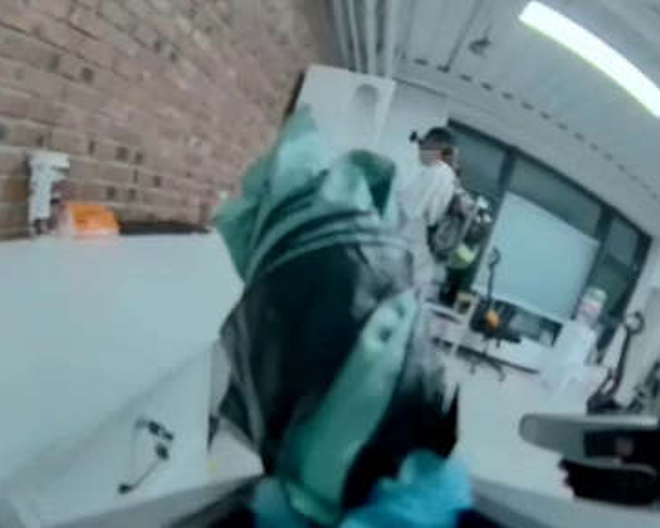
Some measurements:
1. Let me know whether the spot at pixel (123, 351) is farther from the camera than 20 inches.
No.
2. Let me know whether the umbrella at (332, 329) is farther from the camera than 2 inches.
Yes.
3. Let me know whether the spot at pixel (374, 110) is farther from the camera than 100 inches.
No.
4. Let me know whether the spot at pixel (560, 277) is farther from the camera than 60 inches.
Yes.
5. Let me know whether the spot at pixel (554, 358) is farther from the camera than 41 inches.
Yes.
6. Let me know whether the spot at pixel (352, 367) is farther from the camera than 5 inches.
No.
